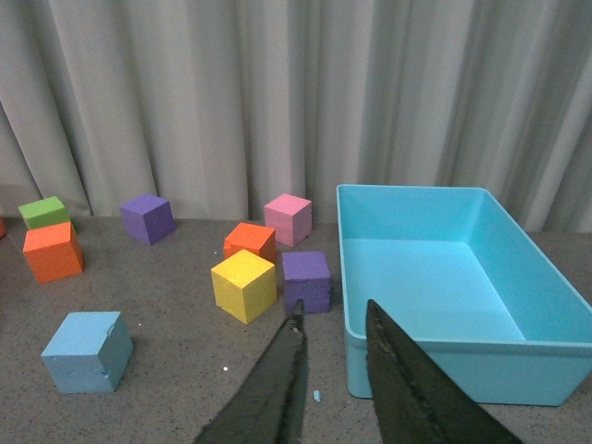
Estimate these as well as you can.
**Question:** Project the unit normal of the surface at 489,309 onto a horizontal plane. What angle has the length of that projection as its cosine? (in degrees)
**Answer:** 90°.

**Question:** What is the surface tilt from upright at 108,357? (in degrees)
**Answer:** 2°.

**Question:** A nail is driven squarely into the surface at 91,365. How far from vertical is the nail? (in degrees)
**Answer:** 86°.

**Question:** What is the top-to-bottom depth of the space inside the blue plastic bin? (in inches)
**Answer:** 3.8 inches.

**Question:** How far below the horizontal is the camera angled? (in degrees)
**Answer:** 30°.

